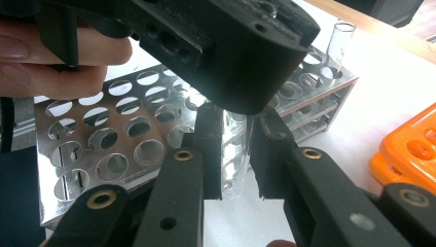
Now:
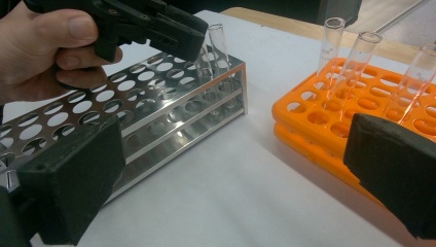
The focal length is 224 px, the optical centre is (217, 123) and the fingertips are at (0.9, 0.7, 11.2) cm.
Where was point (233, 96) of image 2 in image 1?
[327, 111]
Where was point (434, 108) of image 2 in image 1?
out of view
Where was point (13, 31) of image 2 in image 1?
out of view
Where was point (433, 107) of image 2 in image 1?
out of view
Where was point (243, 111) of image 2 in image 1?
[325, 127]
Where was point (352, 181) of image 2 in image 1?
out of view
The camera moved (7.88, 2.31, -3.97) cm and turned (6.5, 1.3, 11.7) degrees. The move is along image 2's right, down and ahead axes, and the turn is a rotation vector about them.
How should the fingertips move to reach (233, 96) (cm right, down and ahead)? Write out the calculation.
Same point in image 1: (327, 111)
Lens distortion: small
Without the rotation = (327, 111) rotated by (-6.5, -1.3, -11.7) degrees = (318, 115)
Shift in x = 318 - 233 = 85 px
Pixels from centre = 318 - 217 = 101 px
Depth = (focal length × move right - pixels from centre × move ahead) / shift = (224 × 7.88 - 101 × (-3.97)) / 85 = (1765.12 - (-400.97)) / 85 = 2166.09 / 85 = 25.5 cm
Right of the camera = (x - centre x) × depth / focal length = (233 - 217) × 25.5 / 224 = 1.8 cm
Down from the camera = (y - centre y) × depth / focal length = (96 - 123) × 25.5 / 224 = -3.1 cm
From the fingertips = (right, down, depth) - fingertips = (1.8, -3.1, 25.5) - (0.9, 0.7, 11.2) = (0.9, -3.8, 14.3) cm
Between the fingers? no
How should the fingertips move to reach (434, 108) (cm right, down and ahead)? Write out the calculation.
Same point in image 1: out of view, so can't triangulate
Depth ≈ 19.2 cm
Right of the camera = (x - centre x) × depth / focal length = (434 - 217) × 19.2 / 224 = 18.6 cm
Down from the camera = (y - centre y) × depth / focal length = (108 - 123) × 19.2 / 224 = -1.3 cm
From the fingertips = (right, down, depth) - fingertips = (18.6, -1.3, 19.2) - (0.9, 0.7, 11.2) = (17.7, -2.0, 8.0) cm
Between the fingers? no
